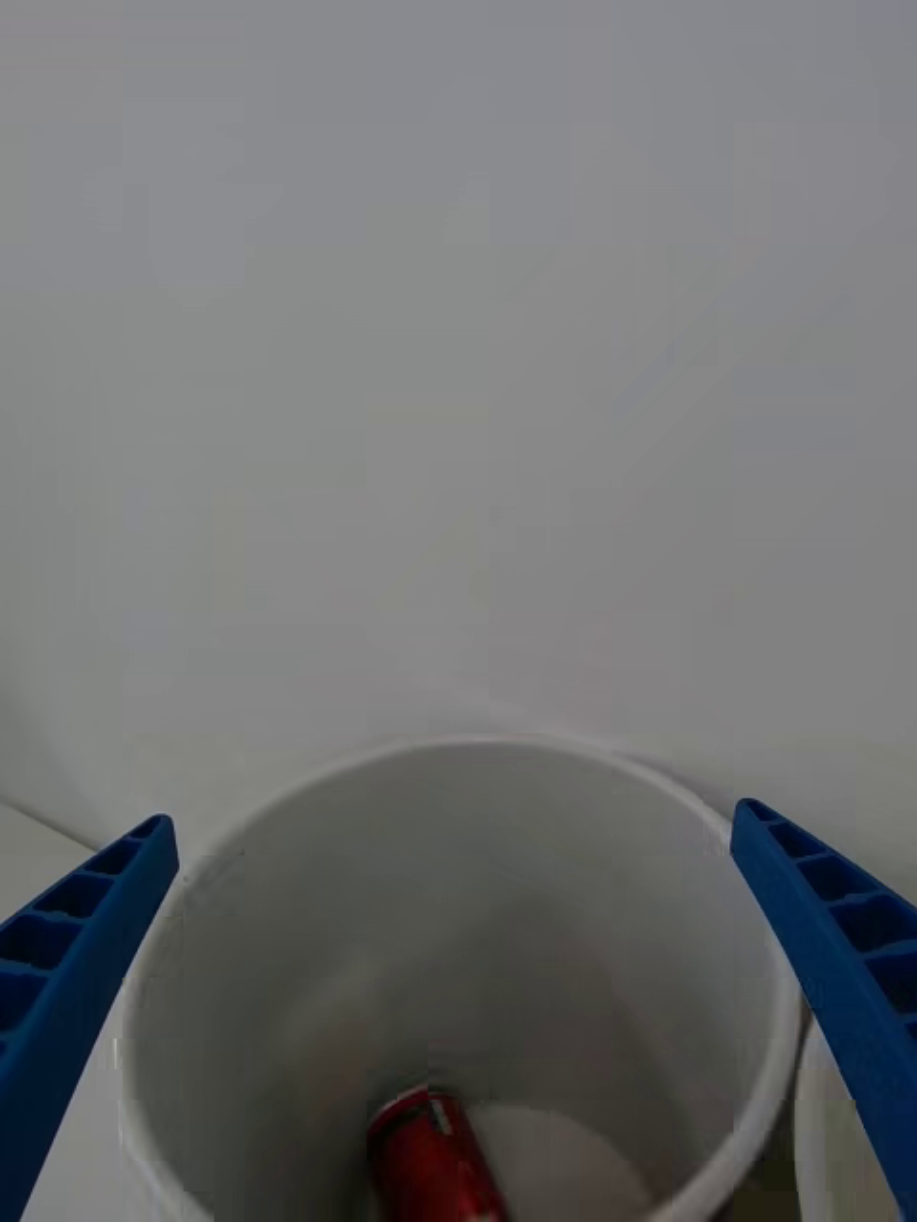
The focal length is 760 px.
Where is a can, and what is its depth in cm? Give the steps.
Pixel: (434, 1156)
Opposite edges: (374, 1191), (478, 1147)
Apparent size = sqrt((478 - 374)^2 + (1191 - 1147)^2) = 113 px
Physical size ≈ 5.3 cm
Distance = focal length * physical size / apparent size = 760 * 5.3 / 113 = 35.6 cm
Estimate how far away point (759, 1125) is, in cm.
17.6
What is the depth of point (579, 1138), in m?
0.379
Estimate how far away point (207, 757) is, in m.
0.487
